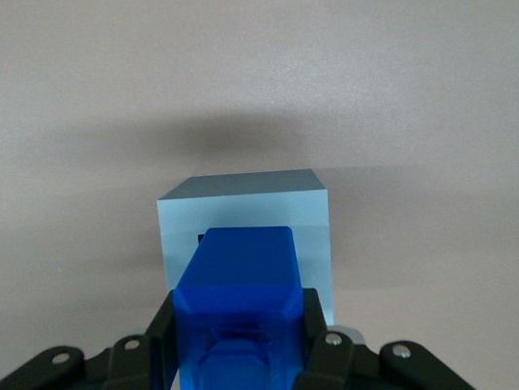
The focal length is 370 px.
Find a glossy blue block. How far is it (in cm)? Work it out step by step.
Location: (238, 297)
Endpoints: (176, 316), (303, 313)
Apparent span = √((303 − 176)² + (316 − 313)²) = 127 px
Actual span ≈ 4.3 cm
Depth = focal length × actual span ÷ apparent span = 370 × 4.3 ÷ 127 = 12.5 cm
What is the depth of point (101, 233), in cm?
27.8
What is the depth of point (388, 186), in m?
0.272
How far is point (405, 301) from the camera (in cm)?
28.2
